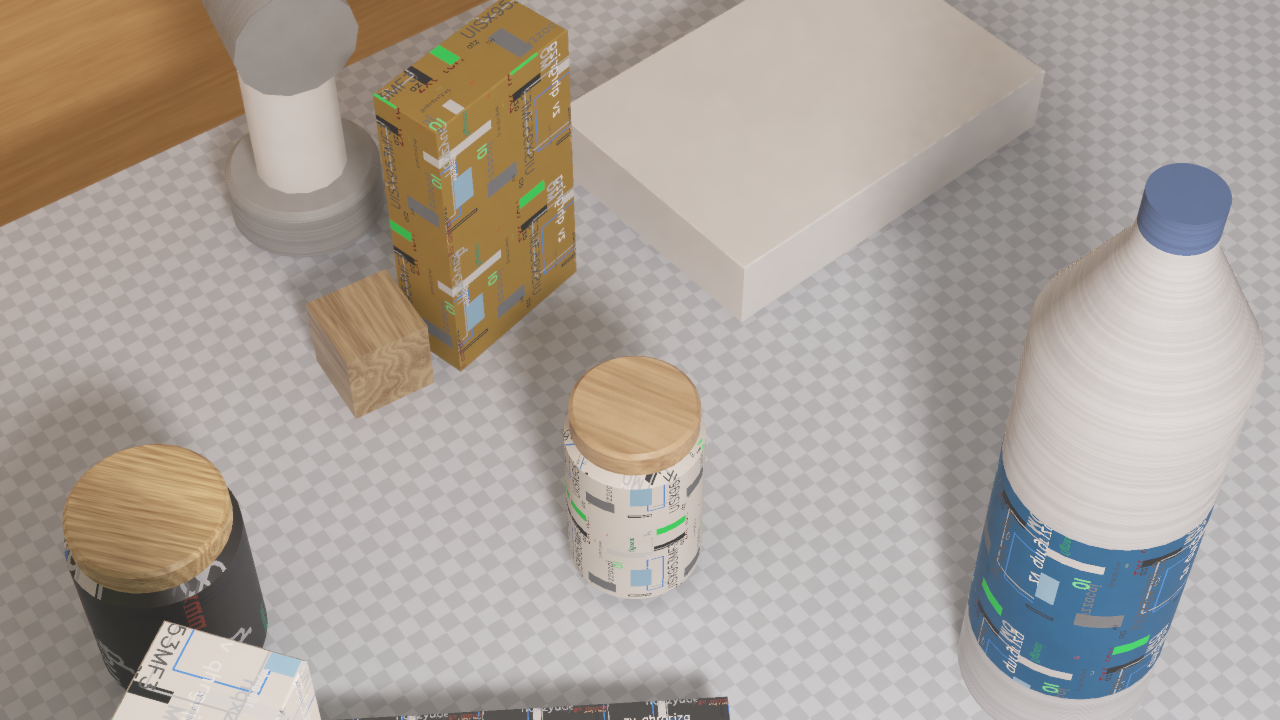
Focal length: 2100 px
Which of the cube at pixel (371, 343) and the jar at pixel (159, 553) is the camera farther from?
The cube.

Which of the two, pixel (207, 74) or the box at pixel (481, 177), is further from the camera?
Pixel (207, 74).

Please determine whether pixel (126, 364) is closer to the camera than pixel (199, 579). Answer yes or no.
No.

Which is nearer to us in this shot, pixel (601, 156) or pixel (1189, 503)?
Pixel (1189, 503).

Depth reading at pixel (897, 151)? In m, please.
1.121 metres.

